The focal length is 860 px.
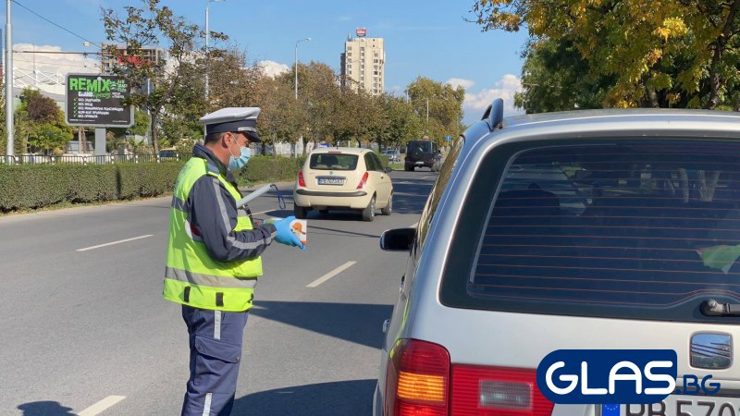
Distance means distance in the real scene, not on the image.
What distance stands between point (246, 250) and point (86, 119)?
94.3ft

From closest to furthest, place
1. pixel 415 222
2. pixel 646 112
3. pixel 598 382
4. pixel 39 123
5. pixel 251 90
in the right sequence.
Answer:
pixel 598 382 < pixel 646 112 < pixel 415 222 < pixel 251 90 < pixel 39 123

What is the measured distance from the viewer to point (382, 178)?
66.7 feet

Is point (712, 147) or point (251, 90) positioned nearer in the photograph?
point (712, 147)

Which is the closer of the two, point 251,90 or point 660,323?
point 660,323

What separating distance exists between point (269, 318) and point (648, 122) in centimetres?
610

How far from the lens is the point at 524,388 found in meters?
2.37

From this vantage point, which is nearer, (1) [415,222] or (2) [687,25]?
(2) [687,25]

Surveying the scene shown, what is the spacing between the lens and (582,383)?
2367mm

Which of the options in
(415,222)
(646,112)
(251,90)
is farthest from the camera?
(251,90)

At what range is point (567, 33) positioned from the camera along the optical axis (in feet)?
60.2

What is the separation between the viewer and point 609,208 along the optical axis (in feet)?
8.48

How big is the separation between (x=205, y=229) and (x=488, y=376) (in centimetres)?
184

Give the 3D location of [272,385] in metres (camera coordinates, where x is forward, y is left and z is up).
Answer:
(5.98, 0.68, -1.24)

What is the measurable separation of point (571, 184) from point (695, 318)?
573 millimetres

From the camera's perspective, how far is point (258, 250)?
3.97 meters

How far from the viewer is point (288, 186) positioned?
37.6 m

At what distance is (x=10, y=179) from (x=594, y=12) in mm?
13650

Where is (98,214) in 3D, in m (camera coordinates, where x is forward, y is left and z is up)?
(20.58, 6.52, -0.17)

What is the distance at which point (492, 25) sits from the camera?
1939 cm

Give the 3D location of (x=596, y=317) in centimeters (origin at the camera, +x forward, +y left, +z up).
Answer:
(240, -63, -31)

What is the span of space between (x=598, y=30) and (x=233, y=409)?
1380 centimetres

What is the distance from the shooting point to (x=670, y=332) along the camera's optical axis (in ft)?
7.70
